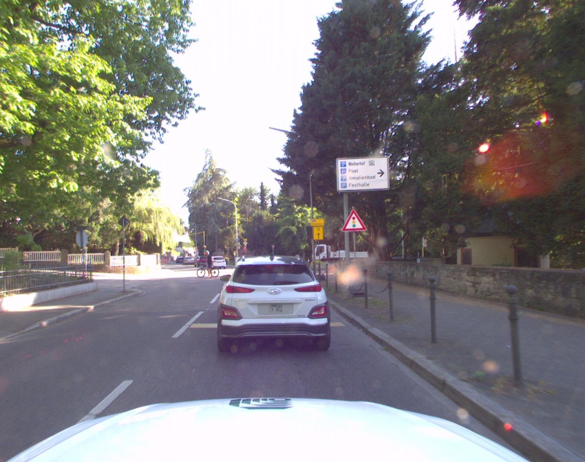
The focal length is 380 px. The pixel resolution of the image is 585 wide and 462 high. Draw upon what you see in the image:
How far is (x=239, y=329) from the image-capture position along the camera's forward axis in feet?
17.6

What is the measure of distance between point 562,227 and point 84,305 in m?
14.5

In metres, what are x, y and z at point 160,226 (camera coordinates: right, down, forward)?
(-11.20, -0.35, 30.89)

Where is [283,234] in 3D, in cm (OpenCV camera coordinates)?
(-176, 62, 5780)

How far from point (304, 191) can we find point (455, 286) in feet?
46.7

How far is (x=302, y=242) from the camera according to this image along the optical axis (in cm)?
5973

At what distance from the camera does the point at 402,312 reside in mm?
9080

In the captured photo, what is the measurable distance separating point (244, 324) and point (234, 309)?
0.27 metres

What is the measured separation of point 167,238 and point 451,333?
29.1 m

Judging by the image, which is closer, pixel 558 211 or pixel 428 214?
pixel 558 211

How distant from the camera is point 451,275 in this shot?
12417 mm

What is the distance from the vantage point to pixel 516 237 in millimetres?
14789

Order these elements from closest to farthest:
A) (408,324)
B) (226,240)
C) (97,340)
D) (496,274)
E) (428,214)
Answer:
(97,340) < (408,324) < (496,274) < (428,214) < (226,240)

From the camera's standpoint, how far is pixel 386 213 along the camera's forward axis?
23.3 meters

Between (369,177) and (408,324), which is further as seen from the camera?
(369,177)

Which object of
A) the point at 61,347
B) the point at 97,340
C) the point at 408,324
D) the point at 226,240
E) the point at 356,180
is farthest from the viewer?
the point at 226,240

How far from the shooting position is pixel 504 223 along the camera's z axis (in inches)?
629

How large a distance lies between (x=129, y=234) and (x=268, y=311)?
36.4 m

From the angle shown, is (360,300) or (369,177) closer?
(360,300)

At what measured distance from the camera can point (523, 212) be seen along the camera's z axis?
12118 millimetres

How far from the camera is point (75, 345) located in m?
6.44

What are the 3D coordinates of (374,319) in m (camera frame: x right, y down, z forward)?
(1.71, 1.91, 8.29)

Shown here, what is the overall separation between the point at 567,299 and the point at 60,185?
13004 millimetres
